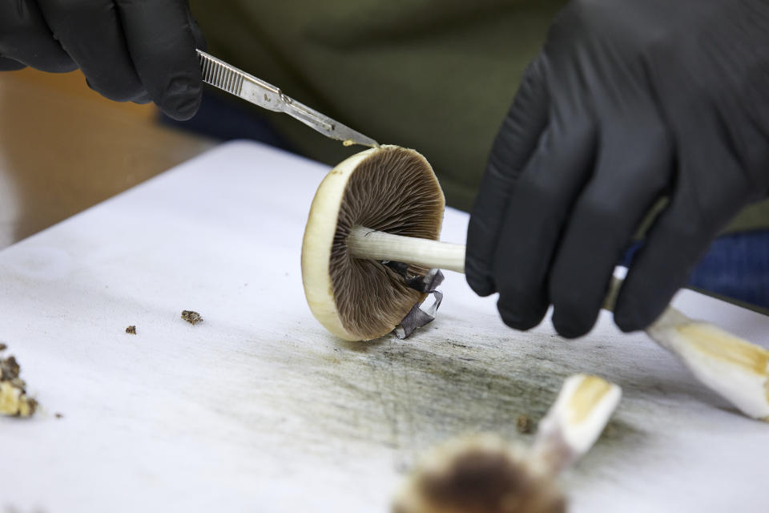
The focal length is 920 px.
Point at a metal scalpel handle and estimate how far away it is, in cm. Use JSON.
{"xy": [272, 99], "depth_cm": 29.8}
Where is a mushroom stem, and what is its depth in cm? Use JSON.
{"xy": [405, 249], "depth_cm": 28.3}
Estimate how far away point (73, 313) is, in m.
0.30
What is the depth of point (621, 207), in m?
0.24
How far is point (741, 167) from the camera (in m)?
0.25
